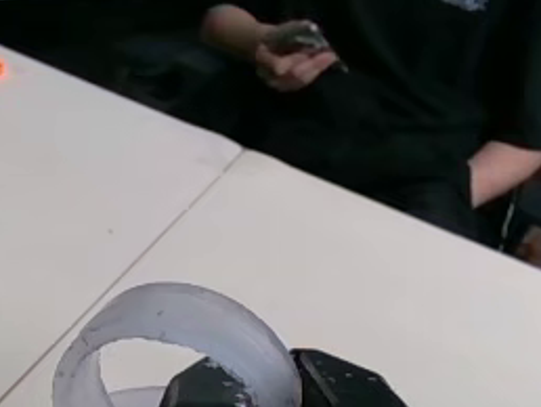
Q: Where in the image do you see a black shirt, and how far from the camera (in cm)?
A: <420, 17>, 123.0 centimetres
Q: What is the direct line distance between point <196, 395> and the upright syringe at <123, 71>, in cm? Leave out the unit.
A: can't see any upright syringe
